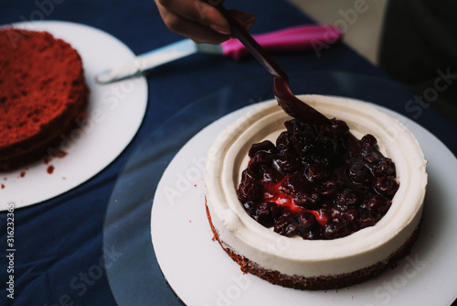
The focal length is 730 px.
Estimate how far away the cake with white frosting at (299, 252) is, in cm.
60.9
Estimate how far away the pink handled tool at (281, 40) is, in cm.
82.8
